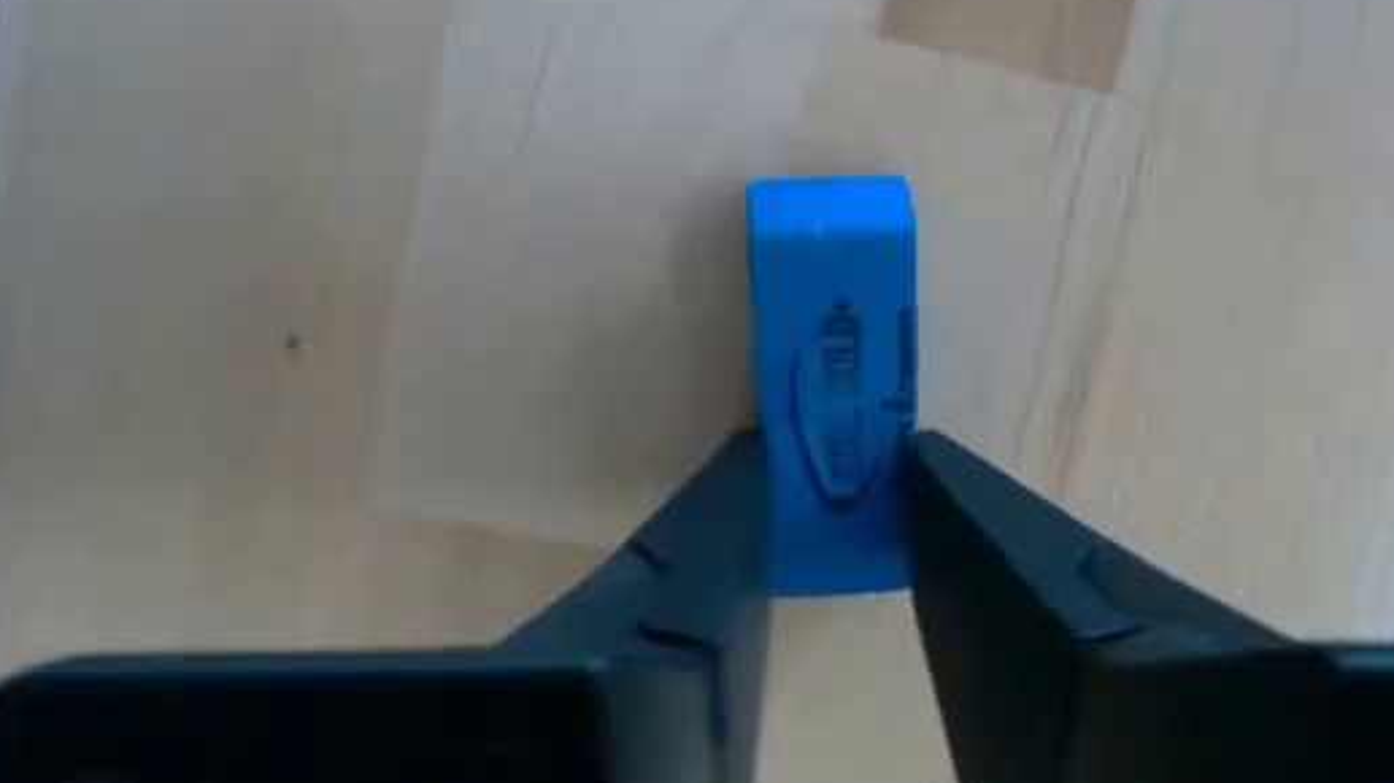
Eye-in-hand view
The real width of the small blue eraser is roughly 17 millimetres.
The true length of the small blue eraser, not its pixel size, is 46 millimetres.
